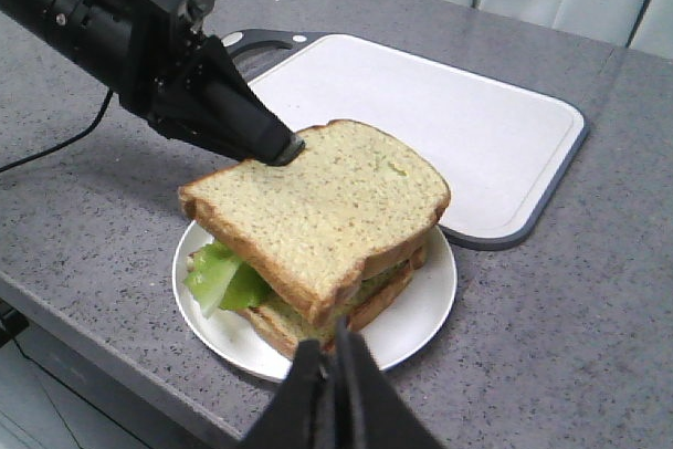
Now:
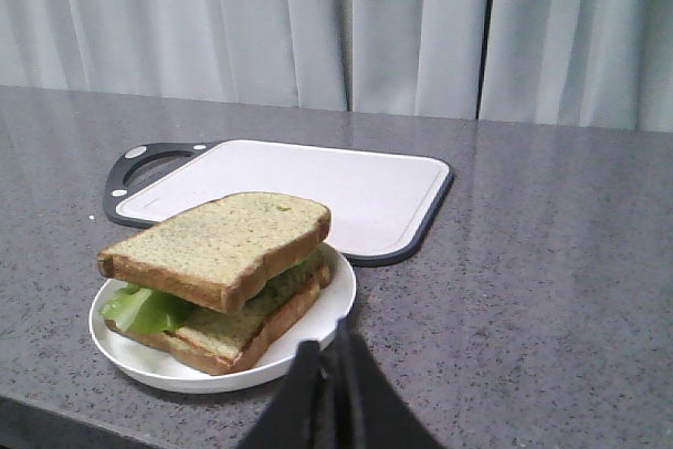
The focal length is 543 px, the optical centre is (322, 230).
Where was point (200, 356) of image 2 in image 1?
[281, 343]
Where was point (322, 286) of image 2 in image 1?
[415, 269]
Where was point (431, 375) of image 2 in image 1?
[522, 414]
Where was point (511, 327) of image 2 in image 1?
[622, 369]
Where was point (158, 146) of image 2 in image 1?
[255, 33]
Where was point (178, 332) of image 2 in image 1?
[261, 308]
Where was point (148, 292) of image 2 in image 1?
[233, 269]
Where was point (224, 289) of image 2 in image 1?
[316, 303]
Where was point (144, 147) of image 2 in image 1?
[240, 34]
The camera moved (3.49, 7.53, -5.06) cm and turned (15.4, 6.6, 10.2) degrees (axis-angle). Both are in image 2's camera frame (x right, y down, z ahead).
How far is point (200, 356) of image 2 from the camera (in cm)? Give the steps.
Same point in image 1: (281, 343)
Lens distortion: small
Without the rotation = (281, 343) rotated by (-15.4, -6.6, -10.2) degrees = (247, 523)
Parallax in y = 523 - 356 = 167 px
Pixels from centre = 523 - 230 = 293 px
Depth = (focal length * move down - pixels from centre * move ahead) / parallax = (543 * 7.53 - 293 * (-5.06)) / 167 = (4088.79 - (-1482.58)) / 167 = 5571.37 / 167 = 33.4 cm
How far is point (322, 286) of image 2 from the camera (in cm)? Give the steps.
Same point in image 1: (415, 269)
Lens distortion: small
Without the rotation = (415, 269) rotated by (-15.4, -6.6, -10.2) degrees = (374, 407)
Parallax in y = 407 - 286 = 121 px
Pixels from centre = 407 - 230 = 177 px
Depth = (focal length * move down - pixels from centre * move ahead) / parallax = (543 * 7.53 - 177 * (-5.06)) / 121 = (4088.79 - (-895.62)) / 121 = 4984.41 / 121 = 41.2 cm
